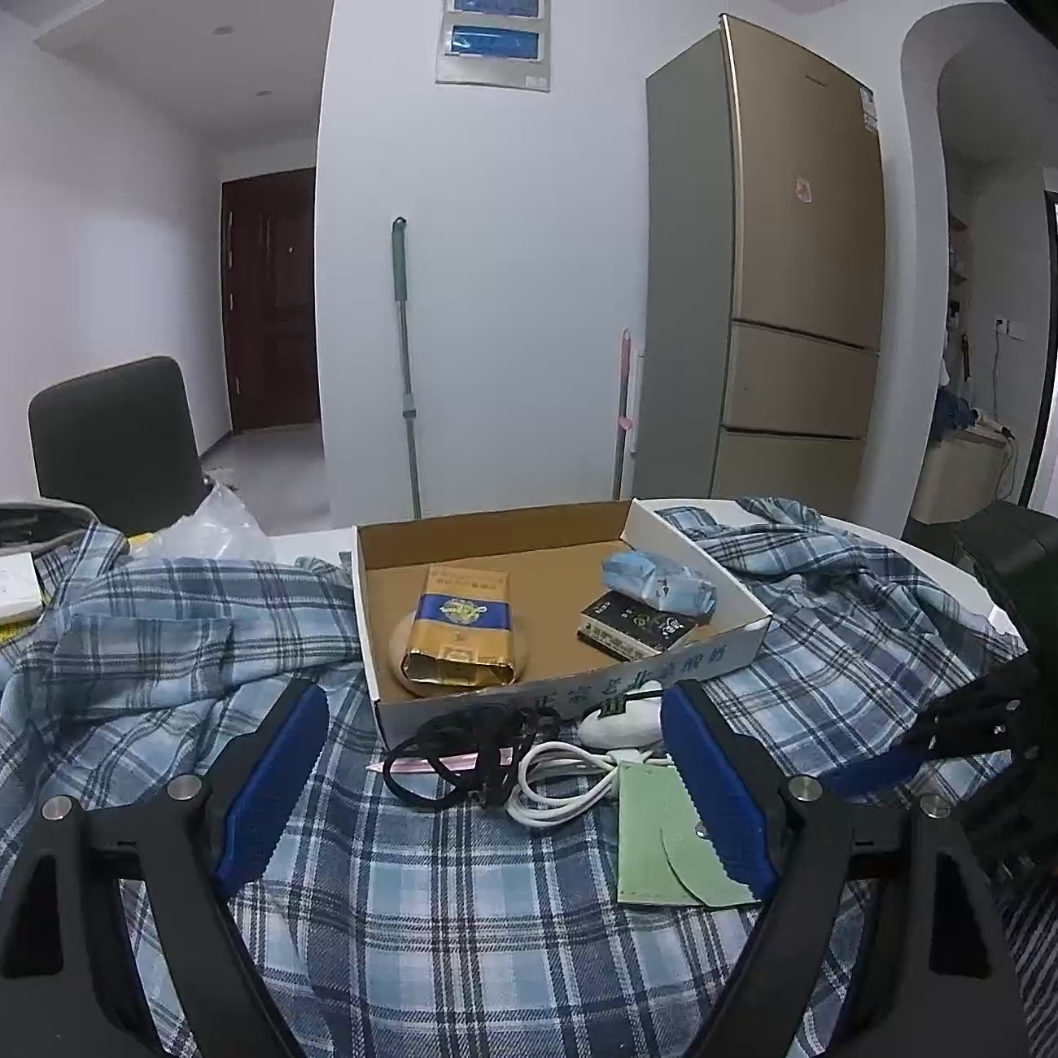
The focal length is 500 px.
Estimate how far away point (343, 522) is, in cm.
147.7
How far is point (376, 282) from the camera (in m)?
1.186
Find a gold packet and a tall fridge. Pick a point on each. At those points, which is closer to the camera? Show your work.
Gold packet: pixel (461, 637), depth: about 26.2 cm
Tall fridge: pixel (764, 310), depth: about 89.4 cm
Comparison: 26.2 < 89.4
Answer: gold packet
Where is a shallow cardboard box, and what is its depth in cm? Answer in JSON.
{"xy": [552, 553], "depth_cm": 41.8}
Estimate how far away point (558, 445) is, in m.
1.486
